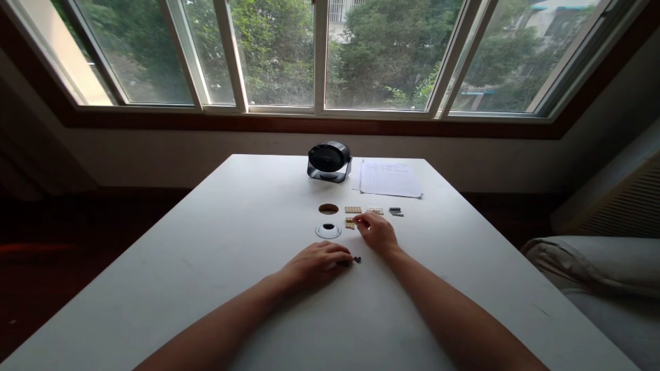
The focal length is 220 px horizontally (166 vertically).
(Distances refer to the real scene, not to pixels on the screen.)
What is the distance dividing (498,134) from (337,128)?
3.959 feet

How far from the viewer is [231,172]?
0.850 meters

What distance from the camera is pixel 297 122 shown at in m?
1.435

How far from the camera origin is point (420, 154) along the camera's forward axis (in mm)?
1936

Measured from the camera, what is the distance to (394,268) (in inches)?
18.09

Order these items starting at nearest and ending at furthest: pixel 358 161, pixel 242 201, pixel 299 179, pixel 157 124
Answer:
pixel 242 201, pixel 299 179, pixel 358 161, pixel 157 124

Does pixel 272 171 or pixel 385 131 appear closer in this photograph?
pixel 272 171

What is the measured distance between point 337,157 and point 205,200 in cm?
46.1

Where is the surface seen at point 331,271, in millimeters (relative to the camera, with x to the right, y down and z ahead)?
(2, 228, 463)

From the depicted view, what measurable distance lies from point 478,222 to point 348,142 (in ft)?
4.215

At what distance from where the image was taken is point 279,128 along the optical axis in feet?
4.874

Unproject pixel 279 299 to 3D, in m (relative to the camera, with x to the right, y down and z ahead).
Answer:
(-0.084, 0.249, 0.384)

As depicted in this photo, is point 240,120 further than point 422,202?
Yes

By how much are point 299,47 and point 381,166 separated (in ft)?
26.593

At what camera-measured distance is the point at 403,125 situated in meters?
1.517

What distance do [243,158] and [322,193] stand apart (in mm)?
489

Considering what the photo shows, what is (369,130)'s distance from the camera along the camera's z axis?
5.235 ft

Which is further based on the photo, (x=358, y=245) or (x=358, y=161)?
(x=358, y=161)

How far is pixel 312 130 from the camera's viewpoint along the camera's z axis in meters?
1.528

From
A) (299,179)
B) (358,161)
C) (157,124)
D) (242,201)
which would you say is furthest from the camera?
(157,124)

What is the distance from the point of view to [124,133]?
1436 millimetres

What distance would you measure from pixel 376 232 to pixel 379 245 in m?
0.036

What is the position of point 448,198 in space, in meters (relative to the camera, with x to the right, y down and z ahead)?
(0.398, 0.053, 0.746)
